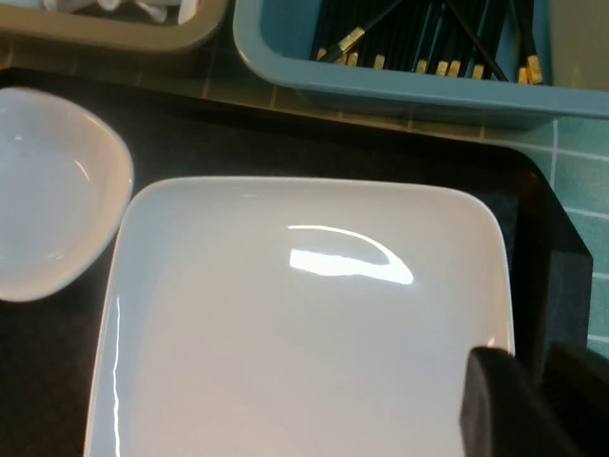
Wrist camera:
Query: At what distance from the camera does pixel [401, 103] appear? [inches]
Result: Close to 13.9 inches.
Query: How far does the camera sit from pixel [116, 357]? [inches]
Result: Around 13.5 inches.
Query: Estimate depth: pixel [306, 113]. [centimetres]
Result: Looks like 39.4 centimetres.
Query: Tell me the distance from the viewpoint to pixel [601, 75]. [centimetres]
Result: That's 33.5 centimetres.
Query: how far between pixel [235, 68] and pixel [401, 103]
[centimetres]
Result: Roughly 12.3 centimetres.
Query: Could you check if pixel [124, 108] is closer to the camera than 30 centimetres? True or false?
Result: false
